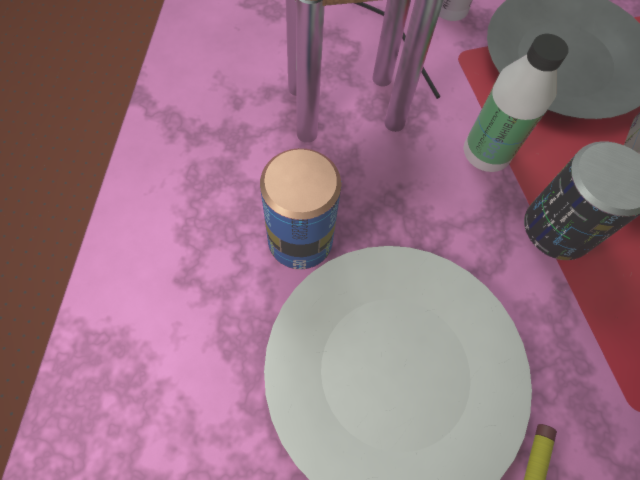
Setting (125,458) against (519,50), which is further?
(519,50)

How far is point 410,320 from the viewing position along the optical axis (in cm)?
48.7

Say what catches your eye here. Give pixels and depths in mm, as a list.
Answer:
- bottle [516, 104]: 462 mm
- plate [397, 371]: 467 mm

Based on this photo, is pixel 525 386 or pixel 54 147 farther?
pixel 54 147

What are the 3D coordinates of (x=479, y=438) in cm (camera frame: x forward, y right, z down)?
(44.0, 13.8, 17.2)

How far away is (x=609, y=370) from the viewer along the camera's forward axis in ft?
1.570

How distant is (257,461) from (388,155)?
33.8cm

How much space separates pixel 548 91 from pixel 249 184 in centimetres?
30.2

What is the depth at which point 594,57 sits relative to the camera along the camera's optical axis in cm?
62.8

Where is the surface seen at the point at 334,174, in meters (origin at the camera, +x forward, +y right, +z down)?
(0.411, 0.012, -0.053)

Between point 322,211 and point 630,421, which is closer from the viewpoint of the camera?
point 322,211

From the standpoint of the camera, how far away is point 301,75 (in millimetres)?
472

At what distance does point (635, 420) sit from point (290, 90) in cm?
48.3

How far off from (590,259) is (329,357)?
28.9 cm

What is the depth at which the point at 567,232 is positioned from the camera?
47.2 cm

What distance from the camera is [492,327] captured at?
1.567 feet

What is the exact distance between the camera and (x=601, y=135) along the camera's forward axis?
0.586 meters

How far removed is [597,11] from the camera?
2.119ft
